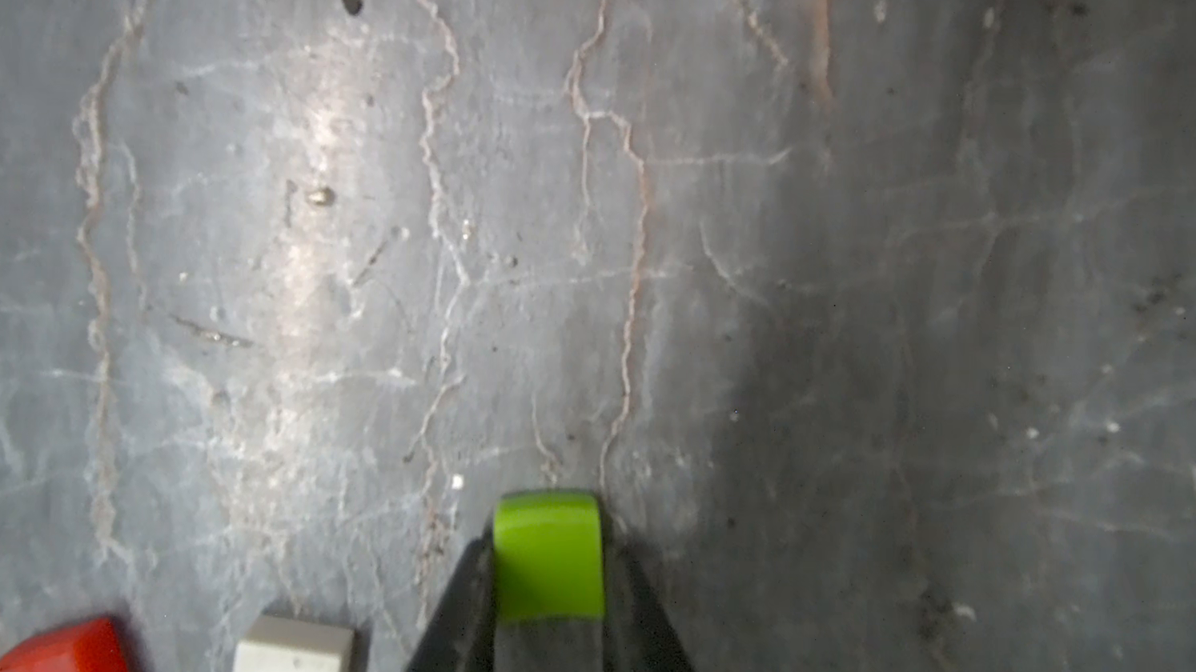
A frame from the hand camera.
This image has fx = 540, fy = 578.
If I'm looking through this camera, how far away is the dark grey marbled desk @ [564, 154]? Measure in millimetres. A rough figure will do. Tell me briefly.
Close to 93 mm.

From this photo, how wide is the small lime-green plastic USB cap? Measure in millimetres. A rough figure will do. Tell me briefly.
About 18 mm.

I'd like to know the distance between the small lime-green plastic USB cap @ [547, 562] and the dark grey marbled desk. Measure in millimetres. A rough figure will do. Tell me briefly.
Somewhere around 63 mm.

